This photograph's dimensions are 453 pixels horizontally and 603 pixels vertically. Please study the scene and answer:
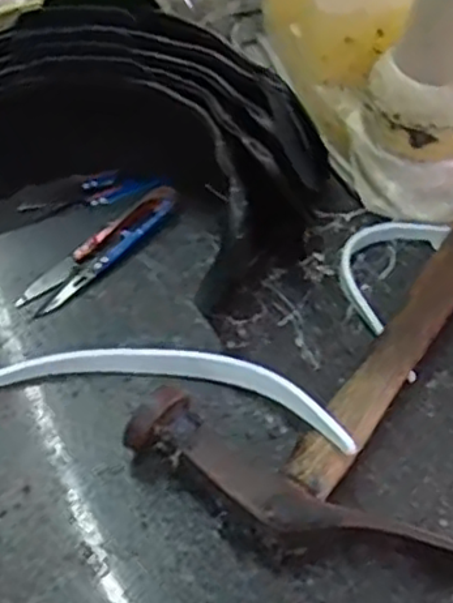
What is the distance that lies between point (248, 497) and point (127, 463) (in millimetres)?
62

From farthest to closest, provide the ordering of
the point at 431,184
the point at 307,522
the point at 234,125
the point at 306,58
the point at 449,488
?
the point at 306,58 → the point at 431,184 → the point at 234,125 → the point at 449,488 → the point at 307,522

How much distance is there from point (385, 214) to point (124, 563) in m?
0.24

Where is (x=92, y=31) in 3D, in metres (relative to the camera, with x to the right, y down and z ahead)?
(-0.076, -0.152, 0.444)

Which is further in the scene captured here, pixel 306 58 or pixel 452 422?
pixel 306 58

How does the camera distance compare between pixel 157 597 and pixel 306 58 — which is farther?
pixel 306 58

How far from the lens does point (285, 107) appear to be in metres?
0.42

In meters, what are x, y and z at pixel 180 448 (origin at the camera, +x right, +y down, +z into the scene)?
(-0.019, 0.061, 0.340)

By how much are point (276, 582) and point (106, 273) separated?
179mm

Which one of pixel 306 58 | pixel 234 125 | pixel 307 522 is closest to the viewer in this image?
pixel 307 522

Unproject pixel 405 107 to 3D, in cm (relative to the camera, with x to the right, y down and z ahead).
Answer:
(9.3, -10.1, 40.7)

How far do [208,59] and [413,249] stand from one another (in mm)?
155

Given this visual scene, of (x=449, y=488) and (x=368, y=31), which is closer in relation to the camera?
(x=449, y=488)

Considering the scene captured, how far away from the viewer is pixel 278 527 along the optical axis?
0.32m

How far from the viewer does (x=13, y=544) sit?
33.8cm

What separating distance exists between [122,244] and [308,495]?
0.18m

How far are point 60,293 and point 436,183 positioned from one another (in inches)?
8.32

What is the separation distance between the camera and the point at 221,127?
392 mm

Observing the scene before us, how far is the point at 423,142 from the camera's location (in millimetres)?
416

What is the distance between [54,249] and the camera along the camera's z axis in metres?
0.43

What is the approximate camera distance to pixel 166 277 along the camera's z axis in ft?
1.39

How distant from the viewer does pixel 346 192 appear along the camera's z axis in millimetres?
464

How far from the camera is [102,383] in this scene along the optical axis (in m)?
0.39
